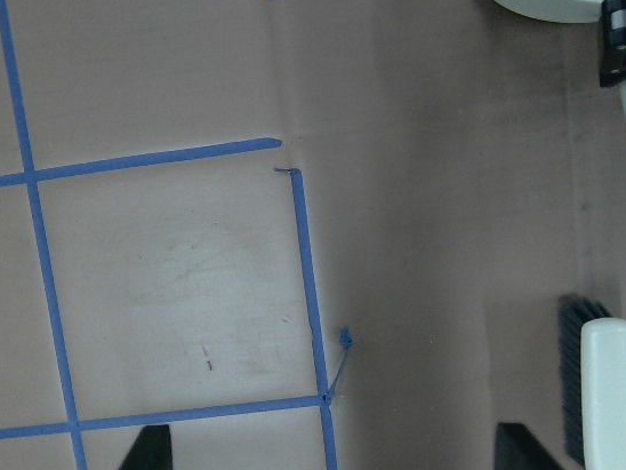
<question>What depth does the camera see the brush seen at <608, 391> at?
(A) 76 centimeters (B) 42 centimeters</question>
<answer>B</answer>
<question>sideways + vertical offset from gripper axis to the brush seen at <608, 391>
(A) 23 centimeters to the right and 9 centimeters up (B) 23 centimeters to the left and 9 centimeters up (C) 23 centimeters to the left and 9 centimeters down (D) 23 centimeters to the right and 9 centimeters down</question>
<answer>D</answer>
